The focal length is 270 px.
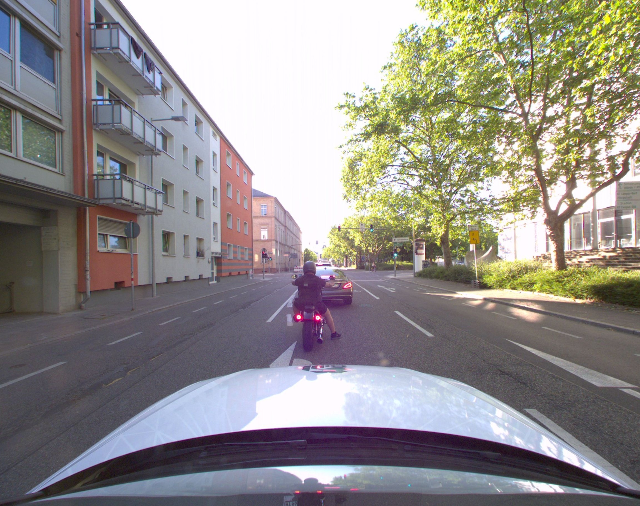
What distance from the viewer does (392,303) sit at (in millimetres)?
10145

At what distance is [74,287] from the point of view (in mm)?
9353

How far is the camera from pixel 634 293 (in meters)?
7.70

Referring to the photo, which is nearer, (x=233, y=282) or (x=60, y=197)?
(x=60, y=197)

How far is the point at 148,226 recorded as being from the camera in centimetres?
1318

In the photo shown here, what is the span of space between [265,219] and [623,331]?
4674cm

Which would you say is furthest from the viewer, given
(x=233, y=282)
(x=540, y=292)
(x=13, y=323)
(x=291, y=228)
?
(x=291, y=228)

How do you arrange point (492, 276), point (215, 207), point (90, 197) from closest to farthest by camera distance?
point (90, 197) → point (492, 276) → point (215, 207)

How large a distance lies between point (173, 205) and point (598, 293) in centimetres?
1909

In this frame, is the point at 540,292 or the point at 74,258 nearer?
the point at 74,258

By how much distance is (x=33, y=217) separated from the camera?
28.5 feet

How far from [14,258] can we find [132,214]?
13.3ft

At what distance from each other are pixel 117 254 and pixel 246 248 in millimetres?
18804

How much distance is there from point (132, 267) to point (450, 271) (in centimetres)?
1869

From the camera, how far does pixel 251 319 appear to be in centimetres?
772

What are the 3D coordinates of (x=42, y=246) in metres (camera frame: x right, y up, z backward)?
(-9.29, 0.20, -9.08)

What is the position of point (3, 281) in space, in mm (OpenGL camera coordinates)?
(-10602, -945, -9056)

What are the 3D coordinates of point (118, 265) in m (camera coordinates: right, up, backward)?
(-8.34, -0.52, -11.19)

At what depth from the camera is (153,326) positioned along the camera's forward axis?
7.31 metres

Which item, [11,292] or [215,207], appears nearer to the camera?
[11,292]

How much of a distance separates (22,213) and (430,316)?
12.6 metres

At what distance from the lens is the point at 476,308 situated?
8924 mm

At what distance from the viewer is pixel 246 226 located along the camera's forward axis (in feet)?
98.7
